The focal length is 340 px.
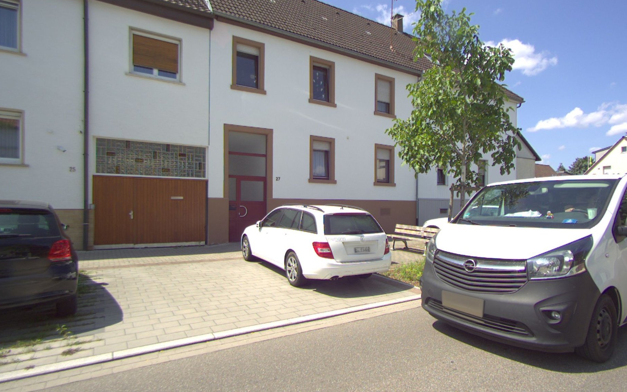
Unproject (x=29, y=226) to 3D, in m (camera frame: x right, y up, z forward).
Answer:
(-3.33, -0.35, 4.00)

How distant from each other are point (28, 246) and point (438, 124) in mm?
7492

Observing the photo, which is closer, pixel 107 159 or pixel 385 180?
pixel 107 159

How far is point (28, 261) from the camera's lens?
3.96 metres

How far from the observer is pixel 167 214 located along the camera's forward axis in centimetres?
1096

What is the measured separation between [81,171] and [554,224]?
10981 mm

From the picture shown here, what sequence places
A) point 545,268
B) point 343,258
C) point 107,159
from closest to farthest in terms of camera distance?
1. point 545,268
2. point 343,258
3. point 107,159

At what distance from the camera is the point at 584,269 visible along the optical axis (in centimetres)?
344

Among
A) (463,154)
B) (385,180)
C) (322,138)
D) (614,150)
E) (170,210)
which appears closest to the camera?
(463,154)

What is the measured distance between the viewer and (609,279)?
3.41 metres

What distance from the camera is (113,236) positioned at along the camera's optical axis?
10.2m

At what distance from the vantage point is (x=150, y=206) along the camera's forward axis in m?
10.7

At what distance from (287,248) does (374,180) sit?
942 centimetres

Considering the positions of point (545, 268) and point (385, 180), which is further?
point (385, 180)

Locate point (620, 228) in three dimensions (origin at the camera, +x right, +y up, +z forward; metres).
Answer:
(3.24, -0.33, 3.53)

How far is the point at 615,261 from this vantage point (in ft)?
11.6

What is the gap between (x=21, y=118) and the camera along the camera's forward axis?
358 inches

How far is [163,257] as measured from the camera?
8526 millimetres

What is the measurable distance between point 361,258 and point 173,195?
24.7 feet

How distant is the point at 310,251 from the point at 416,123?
4.58 m

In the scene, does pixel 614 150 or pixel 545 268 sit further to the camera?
pixel 614 150

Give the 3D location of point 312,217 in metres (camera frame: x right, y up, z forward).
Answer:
(-0.02, -0.35, 5.81)

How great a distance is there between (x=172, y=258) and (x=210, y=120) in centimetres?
508
